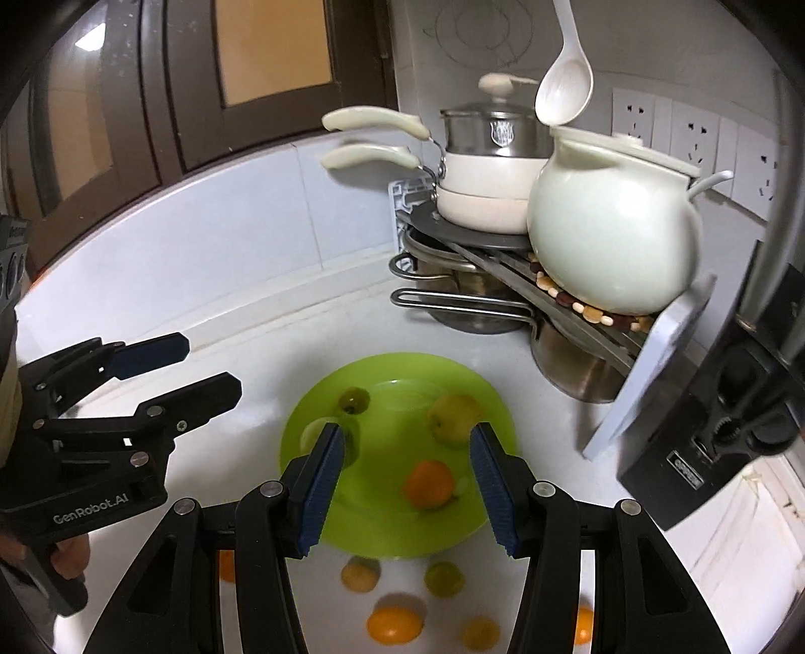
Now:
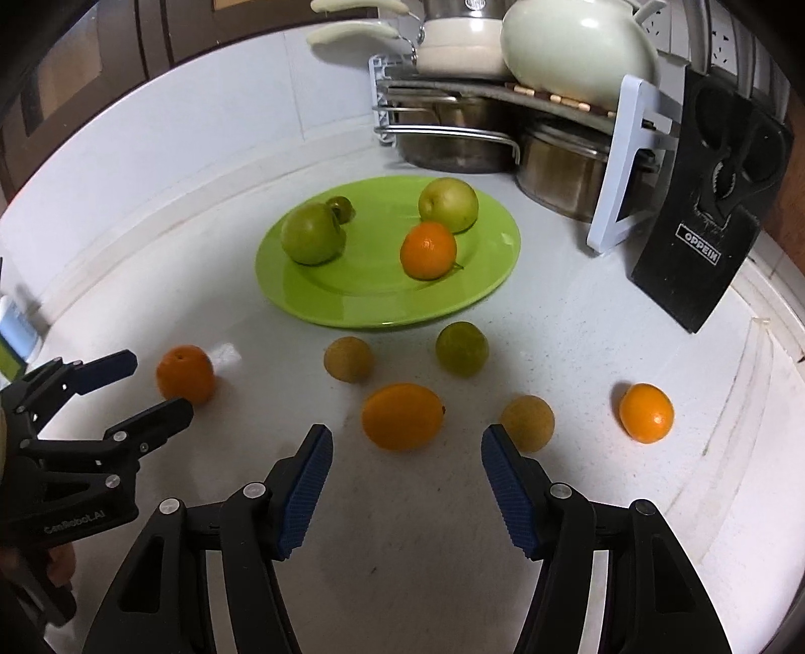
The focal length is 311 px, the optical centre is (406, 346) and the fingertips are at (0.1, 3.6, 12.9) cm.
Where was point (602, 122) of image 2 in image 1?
[620, 352]
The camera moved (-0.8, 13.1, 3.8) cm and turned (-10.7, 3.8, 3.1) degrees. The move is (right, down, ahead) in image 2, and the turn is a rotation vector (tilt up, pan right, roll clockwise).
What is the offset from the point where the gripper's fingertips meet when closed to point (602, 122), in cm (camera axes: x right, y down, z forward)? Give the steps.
Same point in image 1: (620, 352)
Lens distortion: too large to triangulate
Depth: about 15.0 cm
Right of the camera: about 14.5 cm
Down from the camera: about -16.6 cm
Offset = (right, down, depth) - fingertips = (14.5, -16.6, 15.0) - (0.1, 3.6, 12.9) = (14.4, -20.2, 2.1) cm
If I closed now, would that point be between the fingertips? no
